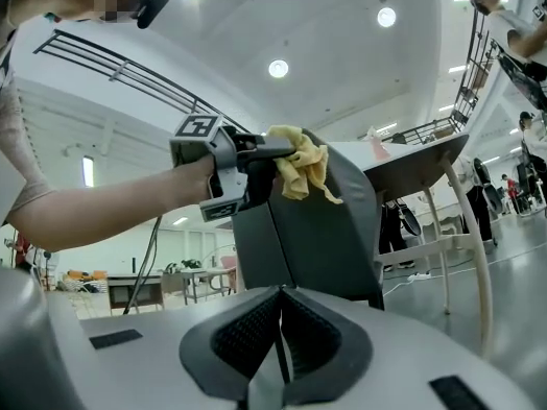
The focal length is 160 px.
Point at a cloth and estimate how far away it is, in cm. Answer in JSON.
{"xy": [307, 165], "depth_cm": 25.7}
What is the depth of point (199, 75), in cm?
298.2
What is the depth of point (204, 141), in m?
0.192
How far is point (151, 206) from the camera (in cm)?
18.8
